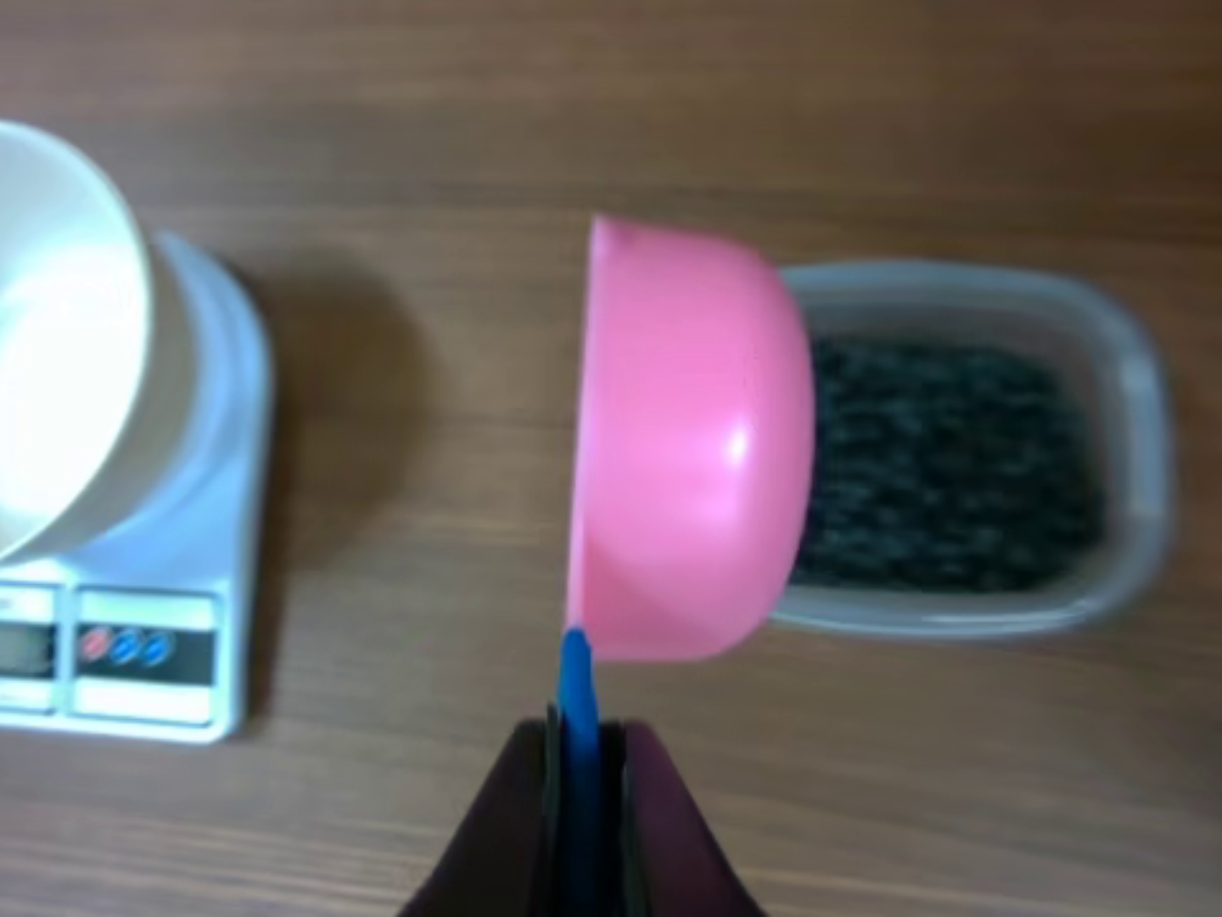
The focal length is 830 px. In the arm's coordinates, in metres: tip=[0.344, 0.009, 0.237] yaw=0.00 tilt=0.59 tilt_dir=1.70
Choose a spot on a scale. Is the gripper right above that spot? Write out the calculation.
Scale: pixel (90, 640)
Where the gripper would land: (639, 637)
Error right in the picture ≈ -0.232 m
Error up in the picture ≈ -0.005 m
Picture right, in the arm's axes = (cos(yaw), sin(yaw)) = (cos(0.00), sin(0.00)) = (1.000, 0.000)
Picture up, in the arm's axes = (-sin(yaw), cos(yaw)) = (0.000, 1.000)
Move = error right × picture right + error up × picture up = -0.232 × (1.000, 0.000) + (-0.005) × (0.000, 1.000) = (-0.232, -0.005) m
Goal = tip + move = (0.344, 0.009) + (-0.232, -0.005) = (0.112, 0.004) m
Length of the move = √((-0.232)² + (-0.005)²) = 0.232 m
Lined up (within 0.02 m)? 0.232 ≥ 0.02, so no
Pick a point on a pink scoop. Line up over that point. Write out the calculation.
Pink scoop: pixel (693, 396)
Where the gripper would land: (639, 637)
Error right in the picture ≈ 0.013 m
Error up in the picture ≈ 0.044 m
Picture right, in the arm's axes = (cos(yaw), sin(yaw)) = (cos(0.00), sin(0.00)) = (1.000, 0.000)
Picture up, in the arm's axes = (-sin(yaw), cos(yaw)) = (0.000, 1.000)
Move = error right × picture right + error up × picture up = 0.013 × (1.000, 0.000) + 0.044 × (0.000, 1.000) = (0.013, 0.044) m
Goal = tip + move = (0.344, 0.009) + (0.013, 0.044) = (0.357, 0.053) m
Length of the move = √(0.013² + 0.044²) = 0.046 m
Already lined up (within 0.02 m)? 0.046 ≥ 0.02, so no
